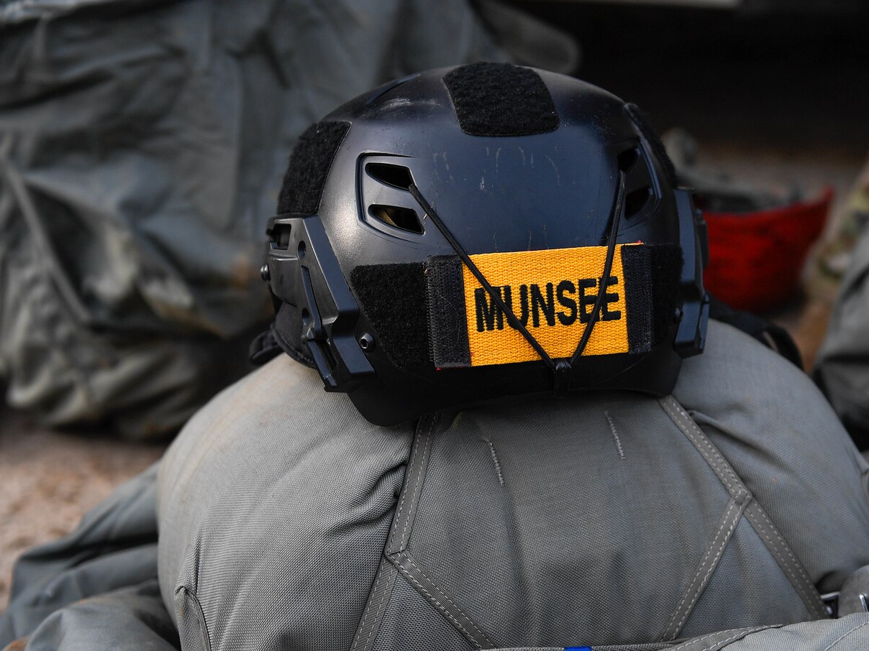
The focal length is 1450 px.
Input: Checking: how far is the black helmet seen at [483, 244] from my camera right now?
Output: The black helmet seen at [483, 244] appears at a camera distance of 73.2 cm.
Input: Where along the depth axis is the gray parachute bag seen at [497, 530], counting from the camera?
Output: The depth of the gray parachute bag seen at [497, 530] is 74.6 cm.
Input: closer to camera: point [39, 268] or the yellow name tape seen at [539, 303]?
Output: Between point [39, 268] and the yellow name tape seen at [539, 303], the one closer to the camera is the yellow name tape seen at [539, 303].
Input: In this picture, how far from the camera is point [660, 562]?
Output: Point [660, 562] is at a depth of 76.1 cm.
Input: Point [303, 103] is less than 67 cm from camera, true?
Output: no
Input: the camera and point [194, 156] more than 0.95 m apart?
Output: yes
